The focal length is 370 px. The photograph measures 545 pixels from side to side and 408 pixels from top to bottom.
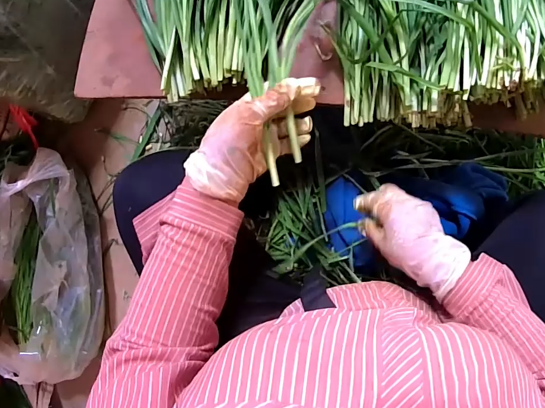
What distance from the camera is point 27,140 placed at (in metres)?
0.92

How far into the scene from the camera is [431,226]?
14.08 inches

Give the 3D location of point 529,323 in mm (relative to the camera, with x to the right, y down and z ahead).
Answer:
(249, 120, 280)

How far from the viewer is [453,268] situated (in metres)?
0.32

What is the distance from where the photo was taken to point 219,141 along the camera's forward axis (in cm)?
31.5

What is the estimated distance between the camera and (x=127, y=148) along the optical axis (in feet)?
2.84

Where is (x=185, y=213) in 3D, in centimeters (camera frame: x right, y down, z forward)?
(-7.5, 0.8, 30.9)

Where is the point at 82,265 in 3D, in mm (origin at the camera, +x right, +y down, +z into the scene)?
(-465, 143, 794)

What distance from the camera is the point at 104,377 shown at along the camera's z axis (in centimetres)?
26.7

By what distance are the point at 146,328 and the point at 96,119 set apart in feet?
2.43

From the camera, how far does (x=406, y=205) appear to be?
374 millimetres

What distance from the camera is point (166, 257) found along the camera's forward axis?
0.31 metres

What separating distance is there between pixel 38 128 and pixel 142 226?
0.84 meters

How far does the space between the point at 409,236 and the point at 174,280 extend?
23.0 centimetres

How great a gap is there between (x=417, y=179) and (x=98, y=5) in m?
0.60

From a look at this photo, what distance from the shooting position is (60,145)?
0.90 m
